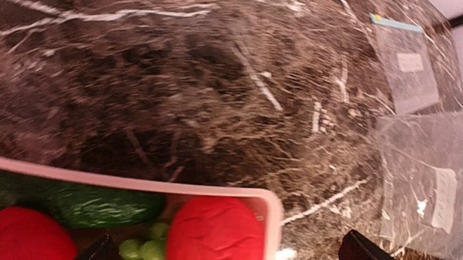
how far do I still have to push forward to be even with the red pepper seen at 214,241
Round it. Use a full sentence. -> Only counting the approach direction, the red pepper seen at 214,241 is forward of the fingertip plane by 4 cm.
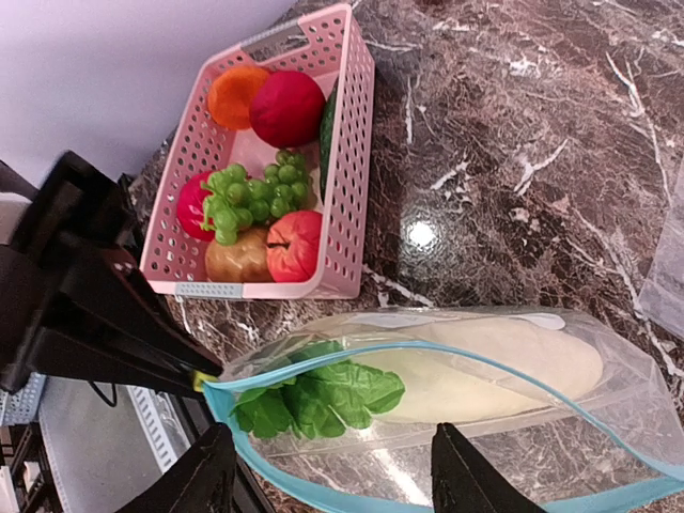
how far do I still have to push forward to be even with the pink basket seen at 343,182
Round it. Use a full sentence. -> Only counting the approach direction, the pink basket seen at 343,182 is forward of the fingertip plane by 21 cm.
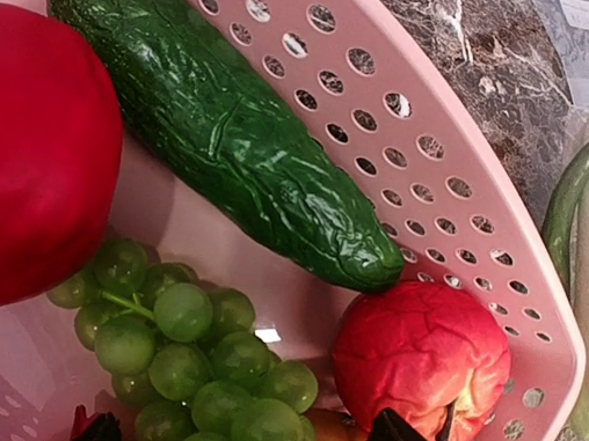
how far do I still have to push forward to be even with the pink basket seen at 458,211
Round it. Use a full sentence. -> Only counting the approach direction, the pink basket seen at 458,211 is forward of the fingertip plane by 4 cm.
